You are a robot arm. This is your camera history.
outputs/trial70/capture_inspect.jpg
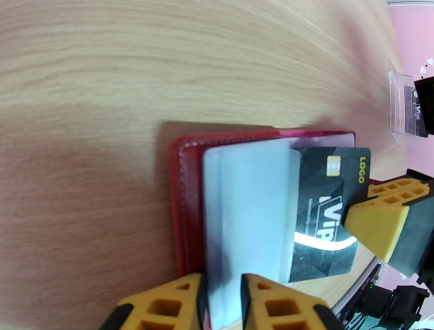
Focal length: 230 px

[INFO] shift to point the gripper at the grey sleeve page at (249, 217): right by 1.1 centimeters; up by 2.3 centimeters
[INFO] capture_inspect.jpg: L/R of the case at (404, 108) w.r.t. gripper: right
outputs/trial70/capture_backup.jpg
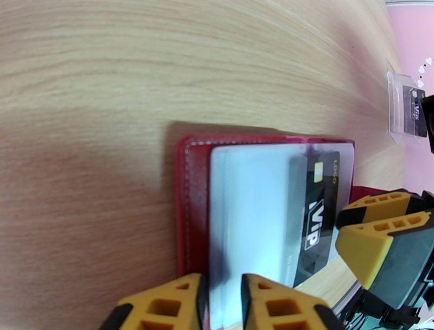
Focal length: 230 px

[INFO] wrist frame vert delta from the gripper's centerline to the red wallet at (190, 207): up by 3.6 centimeters
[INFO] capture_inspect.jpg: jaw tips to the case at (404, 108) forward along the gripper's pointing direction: 20.5 centimeters
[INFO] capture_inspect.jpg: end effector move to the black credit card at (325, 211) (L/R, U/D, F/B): right by 5.7 centimeters; up by 1.1 centimeters; forward by 3.3 centimeters
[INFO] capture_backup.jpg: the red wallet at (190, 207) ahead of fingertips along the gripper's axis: 0.7 centimeters
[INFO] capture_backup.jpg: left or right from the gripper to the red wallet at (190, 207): left
